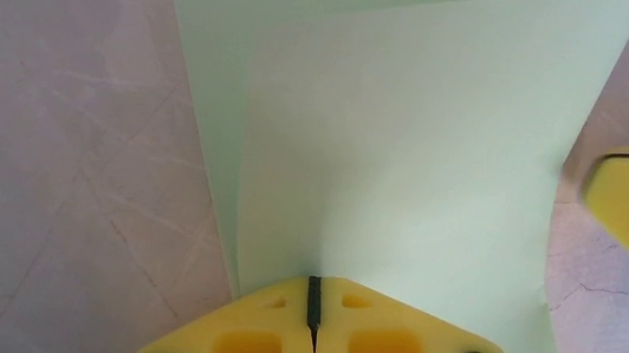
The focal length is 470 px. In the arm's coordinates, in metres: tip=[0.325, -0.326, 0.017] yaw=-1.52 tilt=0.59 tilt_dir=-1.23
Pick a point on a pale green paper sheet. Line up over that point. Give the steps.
Pale green paper sheet: at (394, 96)
Spot straight below the gripper: (310, 299)
Error right in the image ≈ 0.017 m
Error up in the image ≈ 0.040 m
Image right, in the arm's axes = (cos(yaw), sin(yaw)) = (cos(-1.52), sin(-1.52)) = (0.051, -0.999)
Image up, in the arm's axes = (-sin(yaw), cos(yaw)) = (0.999, 0.051)
Move = error right × image right + error up × image up = 0.017 × (0.051, -0.999) + 0.040 × (0.999, 0.051) = (0.041, -0.015) m
Target = tip + move = (0.325, -0.326) + (0.041, -0.015) = (0.366, -0.341) m
Distance to move = √(0.041² + (-0.015)²) = 0.044 m
Lined up to begin with (within 0.02 m)? 0.044 ≥ 0.02, so no
